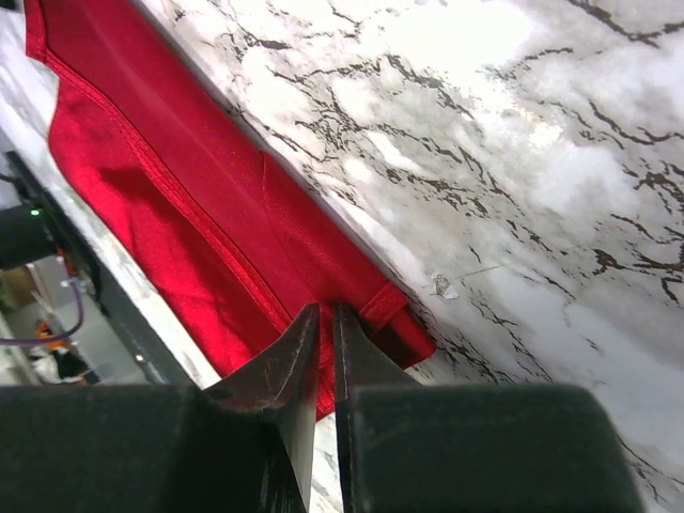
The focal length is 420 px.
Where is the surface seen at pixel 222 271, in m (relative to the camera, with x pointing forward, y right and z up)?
(0.210, -0.061, -0.007)

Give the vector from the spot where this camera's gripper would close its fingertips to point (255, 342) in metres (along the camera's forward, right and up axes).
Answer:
(0.065, -0.039, -0.023)

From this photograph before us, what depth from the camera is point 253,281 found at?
0.599 ft

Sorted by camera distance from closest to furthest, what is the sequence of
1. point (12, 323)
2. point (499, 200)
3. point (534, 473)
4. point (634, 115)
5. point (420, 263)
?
point (534, 473) < point (634, 115) < point (499, 200) < point (420, 263) < point (12, 323)

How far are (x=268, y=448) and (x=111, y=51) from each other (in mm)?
186

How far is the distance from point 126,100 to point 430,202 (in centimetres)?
15.4

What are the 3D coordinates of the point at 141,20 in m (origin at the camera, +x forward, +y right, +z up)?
(0.163, -0.080, 0.094)

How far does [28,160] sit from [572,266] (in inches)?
21.32

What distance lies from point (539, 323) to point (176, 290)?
0.668 feet

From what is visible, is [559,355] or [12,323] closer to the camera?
[559,355]

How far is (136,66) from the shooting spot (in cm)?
16.6

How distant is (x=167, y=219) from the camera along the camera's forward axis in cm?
22.7

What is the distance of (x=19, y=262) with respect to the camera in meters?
0.447

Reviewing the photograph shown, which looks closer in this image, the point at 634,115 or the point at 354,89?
the point at 634,115

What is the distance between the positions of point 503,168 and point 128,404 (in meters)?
0.085

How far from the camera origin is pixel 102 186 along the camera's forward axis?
256 mm

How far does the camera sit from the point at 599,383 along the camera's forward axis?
9.8 cm

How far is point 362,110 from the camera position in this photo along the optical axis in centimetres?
11.2

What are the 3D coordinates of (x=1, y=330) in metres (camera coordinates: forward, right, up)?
(1.975, -1.636, -0.343)

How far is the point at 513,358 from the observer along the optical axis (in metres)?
0.112

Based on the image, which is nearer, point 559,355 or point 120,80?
point 559,355

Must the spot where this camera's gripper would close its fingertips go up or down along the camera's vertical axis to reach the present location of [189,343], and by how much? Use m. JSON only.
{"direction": "down", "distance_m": 0.044}

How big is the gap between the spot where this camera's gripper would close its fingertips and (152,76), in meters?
0.114

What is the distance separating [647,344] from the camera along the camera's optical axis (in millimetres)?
87

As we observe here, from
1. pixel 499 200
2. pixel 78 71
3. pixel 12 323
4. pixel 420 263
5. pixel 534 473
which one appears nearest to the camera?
pixel 534 473

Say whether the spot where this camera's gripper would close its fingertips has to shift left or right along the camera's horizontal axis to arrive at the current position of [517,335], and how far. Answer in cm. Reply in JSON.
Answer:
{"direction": "right", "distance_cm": 5.1}
